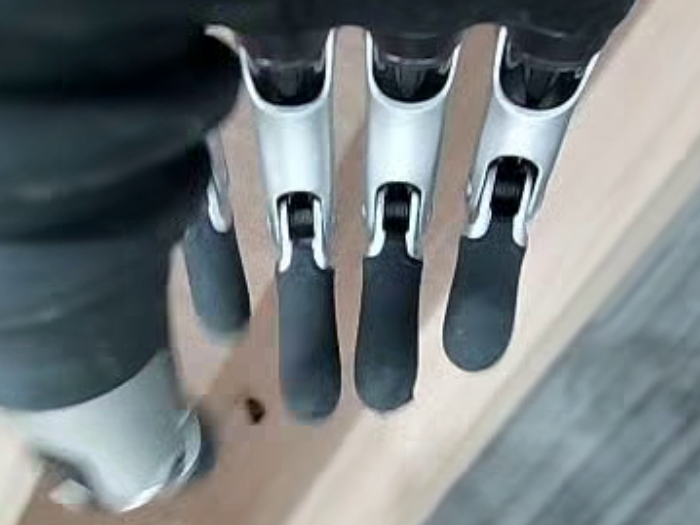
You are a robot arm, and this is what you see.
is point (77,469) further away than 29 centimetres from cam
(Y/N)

N

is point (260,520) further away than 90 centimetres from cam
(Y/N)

N

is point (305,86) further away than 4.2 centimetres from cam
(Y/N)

Y

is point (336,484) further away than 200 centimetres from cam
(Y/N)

N

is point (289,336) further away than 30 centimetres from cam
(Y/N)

N

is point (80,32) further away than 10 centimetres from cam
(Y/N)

N

